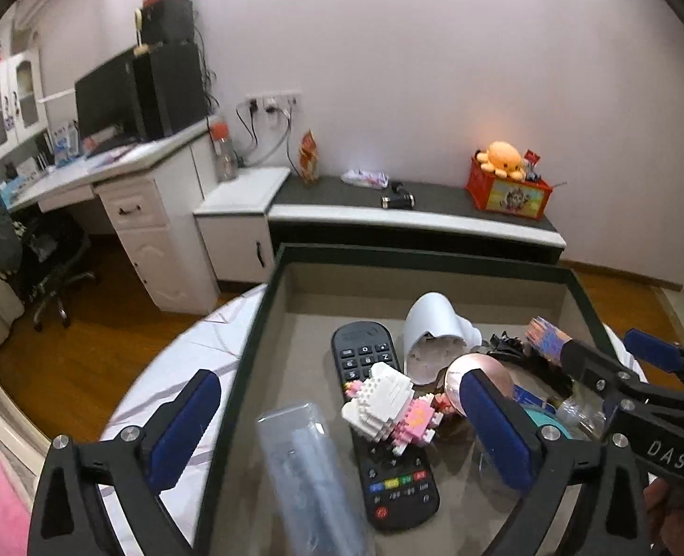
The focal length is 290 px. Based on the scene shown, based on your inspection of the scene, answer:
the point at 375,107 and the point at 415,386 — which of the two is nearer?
the point at 415,386

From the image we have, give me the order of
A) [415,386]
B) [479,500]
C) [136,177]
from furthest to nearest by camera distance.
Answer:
[136,177] > [415,386] > [479,500]

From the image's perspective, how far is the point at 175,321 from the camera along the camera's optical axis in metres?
1.125

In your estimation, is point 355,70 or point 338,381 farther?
point 355,70

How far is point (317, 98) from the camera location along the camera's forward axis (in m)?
1.008

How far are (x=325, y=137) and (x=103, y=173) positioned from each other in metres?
0.886

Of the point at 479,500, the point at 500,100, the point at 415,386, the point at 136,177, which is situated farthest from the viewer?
the point at 500,100

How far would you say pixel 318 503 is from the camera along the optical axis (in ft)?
0.312

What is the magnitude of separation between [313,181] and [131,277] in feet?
3.802

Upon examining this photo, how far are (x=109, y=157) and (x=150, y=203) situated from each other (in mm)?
356

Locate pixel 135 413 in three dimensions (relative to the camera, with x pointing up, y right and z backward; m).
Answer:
(-0.108, -0.166, -0.169)

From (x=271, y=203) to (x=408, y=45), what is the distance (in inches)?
32.58

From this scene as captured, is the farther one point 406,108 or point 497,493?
point 406,108

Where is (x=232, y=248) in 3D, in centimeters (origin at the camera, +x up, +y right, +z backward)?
(11.8, -42.9, -108.0)

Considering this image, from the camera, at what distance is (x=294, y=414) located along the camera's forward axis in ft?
0.408

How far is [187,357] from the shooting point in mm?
214

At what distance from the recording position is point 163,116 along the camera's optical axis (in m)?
0.763

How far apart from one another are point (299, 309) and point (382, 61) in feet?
3.566

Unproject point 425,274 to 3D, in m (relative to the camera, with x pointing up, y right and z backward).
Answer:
(0.003, 0.070, -0.237)

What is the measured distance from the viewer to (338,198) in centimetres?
105.4

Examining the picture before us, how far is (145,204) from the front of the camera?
0.775m

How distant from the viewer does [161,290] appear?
1062 mm

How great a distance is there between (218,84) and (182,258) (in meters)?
0.768
